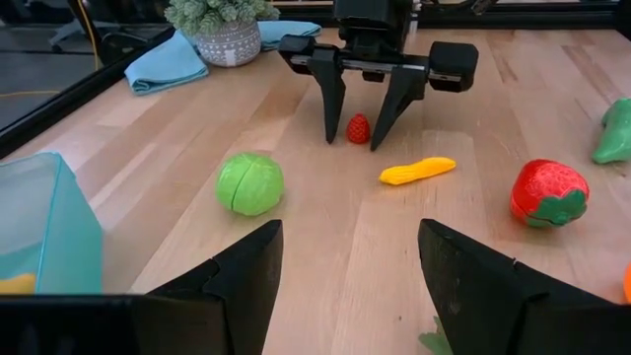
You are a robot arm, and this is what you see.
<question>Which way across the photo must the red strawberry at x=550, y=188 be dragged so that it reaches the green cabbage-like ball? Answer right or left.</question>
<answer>left</answer>
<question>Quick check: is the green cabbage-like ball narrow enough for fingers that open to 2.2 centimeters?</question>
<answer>No</answer>
